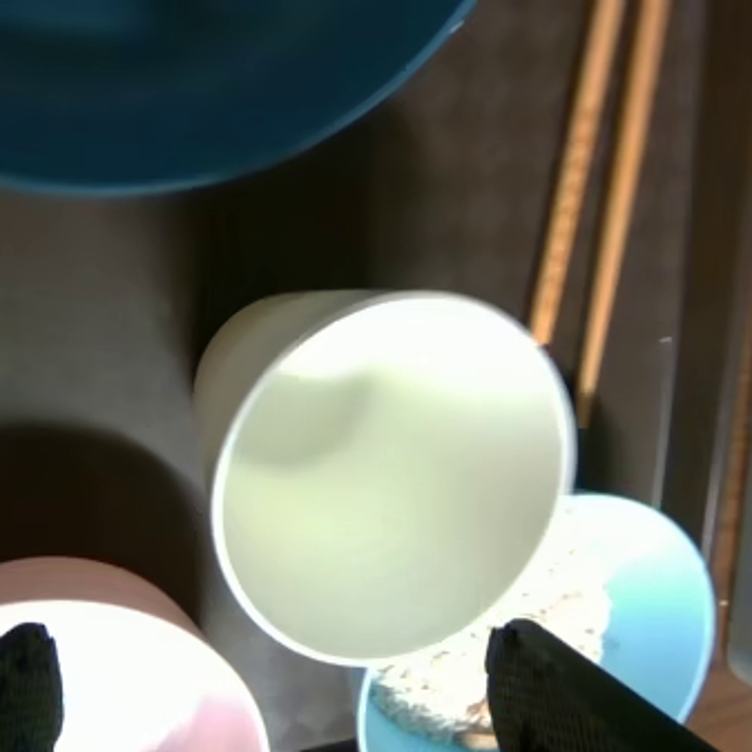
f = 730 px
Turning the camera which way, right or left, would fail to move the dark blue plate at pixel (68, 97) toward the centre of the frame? Right.
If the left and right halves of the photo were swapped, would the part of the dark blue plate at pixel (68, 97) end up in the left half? No.
